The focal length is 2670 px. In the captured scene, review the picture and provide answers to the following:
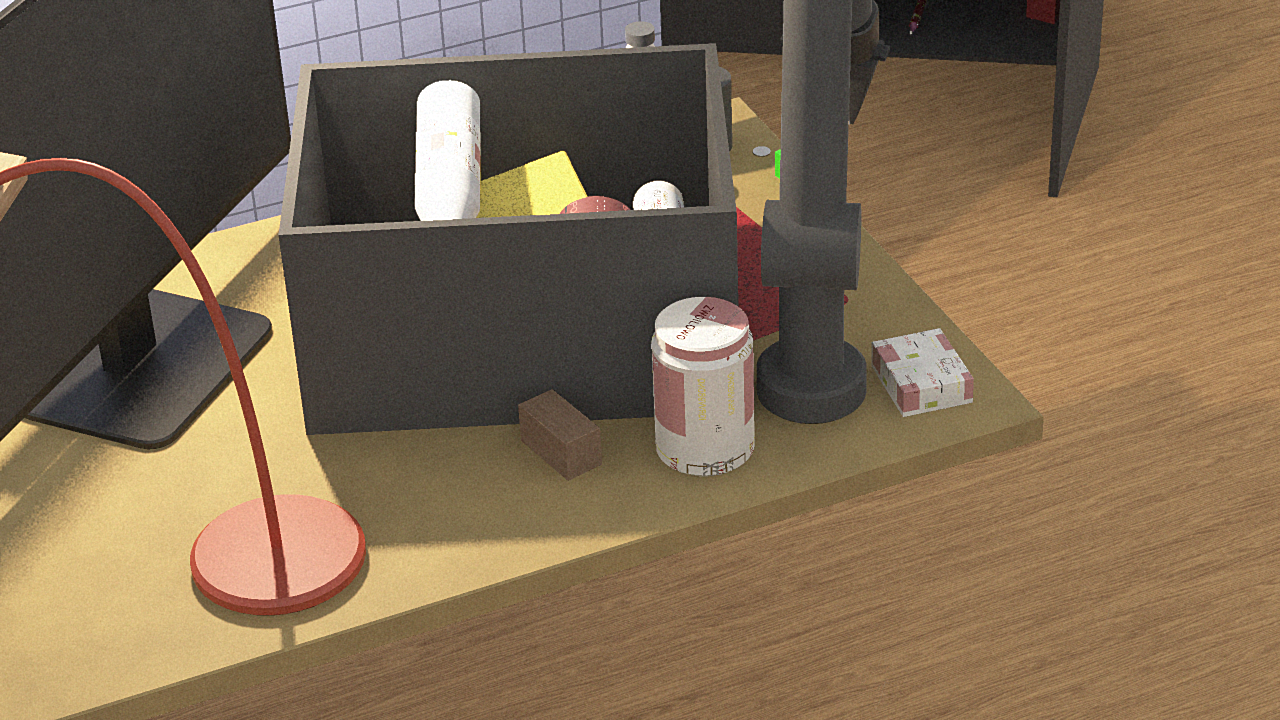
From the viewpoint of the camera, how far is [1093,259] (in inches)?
149.73

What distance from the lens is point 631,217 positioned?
232.9cm

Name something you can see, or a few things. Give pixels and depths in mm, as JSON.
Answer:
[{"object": "monitor", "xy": [91, 243], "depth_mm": 2402}, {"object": "block", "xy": [560, 434], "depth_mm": 2372}]

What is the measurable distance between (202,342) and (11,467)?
232 millimetres

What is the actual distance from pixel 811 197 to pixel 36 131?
0.671 meters

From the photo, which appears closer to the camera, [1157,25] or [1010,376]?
[1010,376]

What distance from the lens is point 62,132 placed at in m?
2.322

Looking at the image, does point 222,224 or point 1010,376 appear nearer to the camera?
point 222,224

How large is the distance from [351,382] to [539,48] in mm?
767

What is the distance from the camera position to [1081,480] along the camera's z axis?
3399 millimetres

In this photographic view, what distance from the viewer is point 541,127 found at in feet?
8.554

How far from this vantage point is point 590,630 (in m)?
3.202

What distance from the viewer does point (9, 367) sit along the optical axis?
2322mm

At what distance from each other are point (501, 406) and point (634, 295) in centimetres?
17.1

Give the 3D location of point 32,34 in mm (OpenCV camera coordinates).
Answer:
(-512, -274, 2250)

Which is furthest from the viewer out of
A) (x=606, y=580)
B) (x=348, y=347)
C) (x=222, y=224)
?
(x=606, y=580)

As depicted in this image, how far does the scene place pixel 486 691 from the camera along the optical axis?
312.2 centimetres

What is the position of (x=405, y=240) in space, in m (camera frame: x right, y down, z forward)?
(-0.205, -0.104, 2.334)
